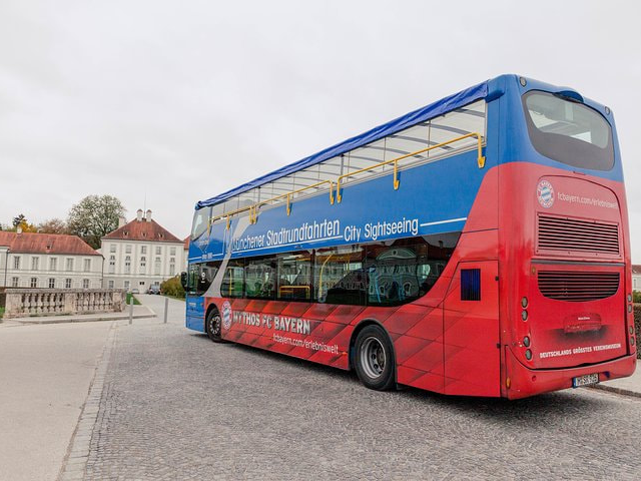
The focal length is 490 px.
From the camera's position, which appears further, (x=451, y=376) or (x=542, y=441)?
(x=451, y=376)

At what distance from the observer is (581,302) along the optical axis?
5.88 meters

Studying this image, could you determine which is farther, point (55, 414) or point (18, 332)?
point (18, 332)

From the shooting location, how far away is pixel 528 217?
18.0ft

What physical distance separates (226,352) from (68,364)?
335cm

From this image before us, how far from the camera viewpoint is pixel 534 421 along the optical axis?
5.87 meters

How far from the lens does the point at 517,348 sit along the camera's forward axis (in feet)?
17.5

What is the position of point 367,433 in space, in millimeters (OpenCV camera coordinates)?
(499, 2066, 5224)

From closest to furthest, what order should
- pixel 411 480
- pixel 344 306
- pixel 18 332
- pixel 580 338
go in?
pixel 411 480
pixel 580 338
pixel 344 306
pixel 18 332

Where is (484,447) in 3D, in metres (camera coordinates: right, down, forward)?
(1.63, 2.06, 4.85)

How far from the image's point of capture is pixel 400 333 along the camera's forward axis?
6869mm

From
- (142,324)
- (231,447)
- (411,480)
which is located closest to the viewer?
(411,480)

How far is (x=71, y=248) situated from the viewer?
77.8 metres

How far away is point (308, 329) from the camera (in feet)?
29.7

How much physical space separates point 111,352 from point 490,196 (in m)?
9.63

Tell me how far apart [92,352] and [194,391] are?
5.75 m

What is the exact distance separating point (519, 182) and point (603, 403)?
12.0ft

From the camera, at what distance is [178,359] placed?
409 inches

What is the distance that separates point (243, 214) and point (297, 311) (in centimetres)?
328

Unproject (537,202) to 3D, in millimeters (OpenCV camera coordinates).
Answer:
(2478, -429, 5576)

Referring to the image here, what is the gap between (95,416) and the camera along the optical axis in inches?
229

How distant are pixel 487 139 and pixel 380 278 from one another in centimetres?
258
